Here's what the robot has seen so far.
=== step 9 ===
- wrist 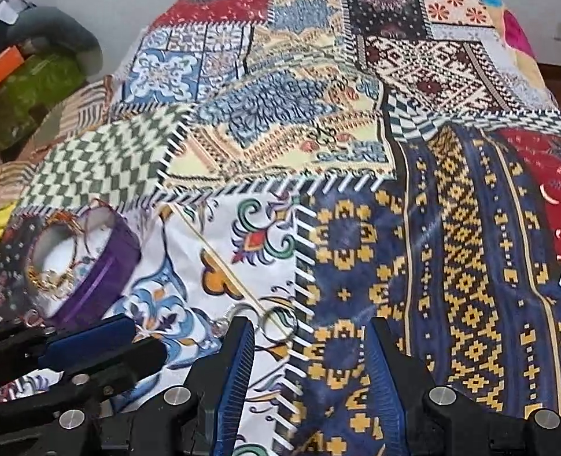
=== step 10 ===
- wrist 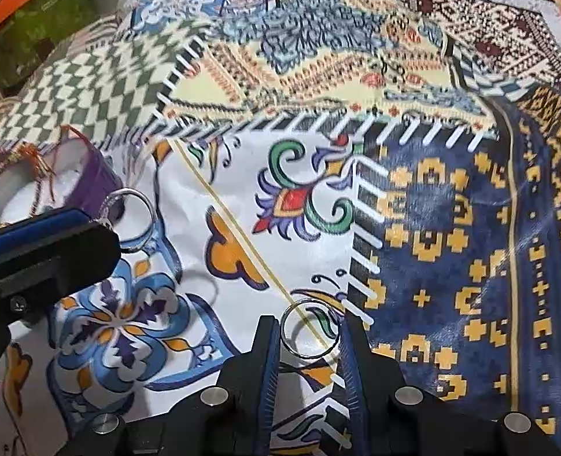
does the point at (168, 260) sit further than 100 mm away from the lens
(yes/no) Yes.
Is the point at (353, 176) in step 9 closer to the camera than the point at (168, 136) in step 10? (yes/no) No.
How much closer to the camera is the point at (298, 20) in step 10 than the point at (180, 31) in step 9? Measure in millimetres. 359
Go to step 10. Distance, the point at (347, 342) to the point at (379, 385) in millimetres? 22
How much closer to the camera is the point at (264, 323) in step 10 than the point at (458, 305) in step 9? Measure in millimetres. 38
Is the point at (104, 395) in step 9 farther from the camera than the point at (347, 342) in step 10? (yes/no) Yes.
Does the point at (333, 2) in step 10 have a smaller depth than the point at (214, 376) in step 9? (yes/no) No.
